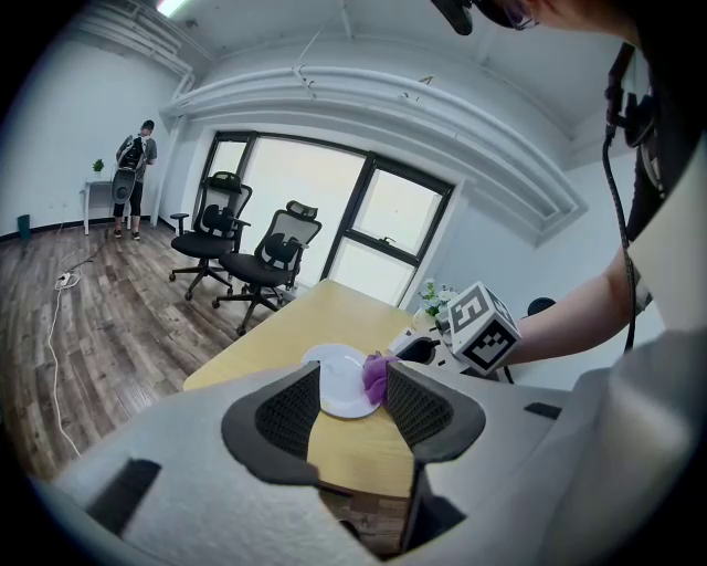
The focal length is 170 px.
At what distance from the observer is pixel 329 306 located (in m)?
0.500

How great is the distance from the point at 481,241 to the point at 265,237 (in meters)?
2.073

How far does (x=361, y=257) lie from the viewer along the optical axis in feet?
6.156

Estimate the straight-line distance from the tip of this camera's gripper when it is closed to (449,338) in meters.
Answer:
0.157

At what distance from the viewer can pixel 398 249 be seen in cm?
178.0

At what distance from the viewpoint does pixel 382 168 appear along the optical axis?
1557 mm

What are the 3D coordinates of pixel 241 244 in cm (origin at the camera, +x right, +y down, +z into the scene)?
(-157.8, -50.2, 206.2)

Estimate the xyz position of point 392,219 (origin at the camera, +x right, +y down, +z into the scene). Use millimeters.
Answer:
(415, -663, 1728)

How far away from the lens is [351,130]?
4.186ft

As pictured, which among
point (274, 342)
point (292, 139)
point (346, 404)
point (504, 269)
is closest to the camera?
point (346, 404)

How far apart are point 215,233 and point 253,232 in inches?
21.71

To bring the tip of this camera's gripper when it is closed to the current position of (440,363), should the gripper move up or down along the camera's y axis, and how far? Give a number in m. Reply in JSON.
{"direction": "down", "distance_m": 0.058}

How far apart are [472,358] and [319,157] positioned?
2.200 m

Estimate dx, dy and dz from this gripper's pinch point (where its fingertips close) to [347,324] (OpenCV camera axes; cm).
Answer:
(-2.7, 6.7, 34.2)

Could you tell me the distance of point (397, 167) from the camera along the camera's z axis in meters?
1.523

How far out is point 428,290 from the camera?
570 millimetres

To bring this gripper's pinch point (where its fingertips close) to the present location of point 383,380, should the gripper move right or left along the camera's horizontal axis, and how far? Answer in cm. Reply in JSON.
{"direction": "right", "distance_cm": 3.7}

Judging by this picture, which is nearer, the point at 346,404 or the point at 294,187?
the point at 346,404

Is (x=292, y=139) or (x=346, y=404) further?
(x=292, y=139)

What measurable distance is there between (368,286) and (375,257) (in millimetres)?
357

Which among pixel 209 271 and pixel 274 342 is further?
pixel 209 271

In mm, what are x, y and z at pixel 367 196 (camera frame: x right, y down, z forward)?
(141, -922, 1711)

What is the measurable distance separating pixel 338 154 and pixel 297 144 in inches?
22.43

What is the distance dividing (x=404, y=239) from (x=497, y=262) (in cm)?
98.9

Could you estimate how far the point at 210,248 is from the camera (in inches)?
45.86

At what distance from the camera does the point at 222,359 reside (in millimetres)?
210

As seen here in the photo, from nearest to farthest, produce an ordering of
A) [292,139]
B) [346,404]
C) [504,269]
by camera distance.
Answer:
[346,404] → [504,269] → [292,139]
